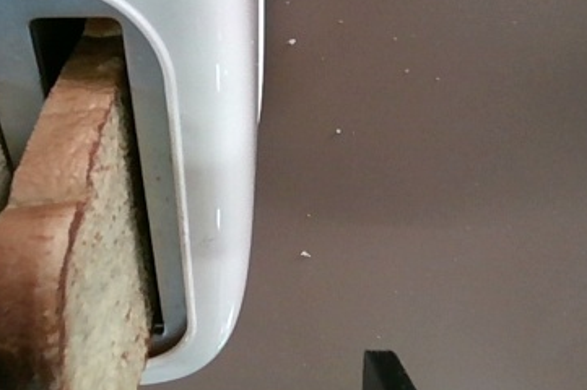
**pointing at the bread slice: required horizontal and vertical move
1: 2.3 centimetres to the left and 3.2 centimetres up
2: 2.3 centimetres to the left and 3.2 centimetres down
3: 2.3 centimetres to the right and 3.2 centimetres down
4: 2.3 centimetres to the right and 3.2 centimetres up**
1: 2.3 centimetres to the left and 3.2 centimetres up

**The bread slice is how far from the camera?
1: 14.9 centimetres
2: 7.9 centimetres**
1: 14.9 centimetres

